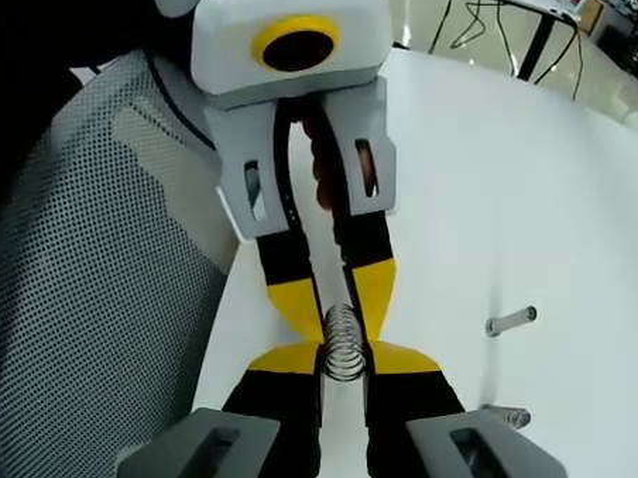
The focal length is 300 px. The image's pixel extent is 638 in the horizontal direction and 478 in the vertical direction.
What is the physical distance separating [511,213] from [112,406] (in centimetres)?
40.6

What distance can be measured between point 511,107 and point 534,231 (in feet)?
0.680

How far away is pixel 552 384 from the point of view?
18.5 centimetres

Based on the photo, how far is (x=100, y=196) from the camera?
0.169m

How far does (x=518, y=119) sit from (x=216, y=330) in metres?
0.445

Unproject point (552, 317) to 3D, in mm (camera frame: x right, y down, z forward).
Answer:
(218, 81, 213)

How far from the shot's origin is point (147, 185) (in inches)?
7.96

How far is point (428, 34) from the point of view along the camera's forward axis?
1.643 m

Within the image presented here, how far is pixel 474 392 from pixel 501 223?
0.164 metres

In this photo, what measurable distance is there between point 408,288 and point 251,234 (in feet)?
0.505

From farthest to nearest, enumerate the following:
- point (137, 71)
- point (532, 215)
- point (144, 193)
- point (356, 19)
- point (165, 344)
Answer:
point (532, 215)
point (165, 344)
point (144, 193)
point (137, 71)
point (356, 19)

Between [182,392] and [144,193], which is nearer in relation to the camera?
[144,193]

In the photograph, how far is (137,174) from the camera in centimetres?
19.3

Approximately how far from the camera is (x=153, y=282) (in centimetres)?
21.4

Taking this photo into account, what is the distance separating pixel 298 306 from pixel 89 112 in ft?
0.609

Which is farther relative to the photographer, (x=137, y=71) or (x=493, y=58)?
(x=493, y=58)

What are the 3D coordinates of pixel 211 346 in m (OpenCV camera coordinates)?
(-0.088, 0.088, 0.222)

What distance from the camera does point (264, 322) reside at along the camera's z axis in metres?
0.230

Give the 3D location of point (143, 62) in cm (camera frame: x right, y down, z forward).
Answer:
(-13.3, -12.6, 16.4)

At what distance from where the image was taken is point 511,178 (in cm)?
28.2

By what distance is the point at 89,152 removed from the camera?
15.4cm

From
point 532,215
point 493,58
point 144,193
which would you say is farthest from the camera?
point 493,58

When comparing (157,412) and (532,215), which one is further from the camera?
(532,215)
